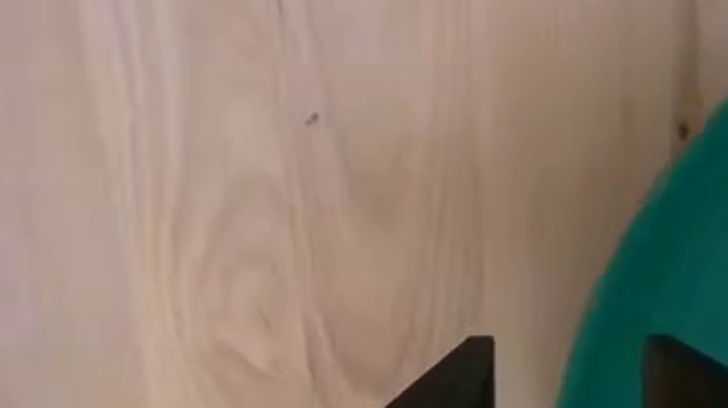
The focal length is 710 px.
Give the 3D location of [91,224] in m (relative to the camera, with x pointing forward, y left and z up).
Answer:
(0.208, 0.072, -0.006)

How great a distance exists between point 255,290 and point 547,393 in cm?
8.5

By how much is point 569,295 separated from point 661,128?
0.05m

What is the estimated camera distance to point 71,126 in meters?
0.20

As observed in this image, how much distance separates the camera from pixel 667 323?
0.17 meters

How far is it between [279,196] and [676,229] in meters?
0.10

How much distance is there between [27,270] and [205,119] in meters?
0.07

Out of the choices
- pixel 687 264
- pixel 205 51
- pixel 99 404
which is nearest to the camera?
pixel 687 264

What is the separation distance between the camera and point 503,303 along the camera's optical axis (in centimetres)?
18.8

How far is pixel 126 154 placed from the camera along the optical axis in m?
0.20

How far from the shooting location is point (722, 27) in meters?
0.17

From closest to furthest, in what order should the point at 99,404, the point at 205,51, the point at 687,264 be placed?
the point at 687,264
the point at 205,51
the point at 99,404

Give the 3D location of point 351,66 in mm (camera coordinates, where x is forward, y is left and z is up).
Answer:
(185, 2, 34)

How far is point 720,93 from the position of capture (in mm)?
167

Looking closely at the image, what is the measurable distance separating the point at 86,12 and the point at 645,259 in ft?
0.50

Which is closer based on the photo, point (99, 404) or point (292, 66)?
point (292, 66)

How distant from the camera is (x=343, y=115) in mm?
188

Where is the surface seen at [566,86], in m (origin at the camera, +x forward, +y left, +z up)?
(0.175, -0.051, 0.030)

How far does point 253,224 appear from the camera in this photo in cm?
19.8

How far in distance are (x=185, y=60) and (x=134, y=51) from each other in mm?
13

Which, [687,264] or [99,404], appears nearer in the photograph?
[687,264]

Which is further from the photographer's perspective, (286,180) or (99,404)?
(99,404)

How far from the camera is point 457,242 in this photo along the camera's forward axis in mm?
188
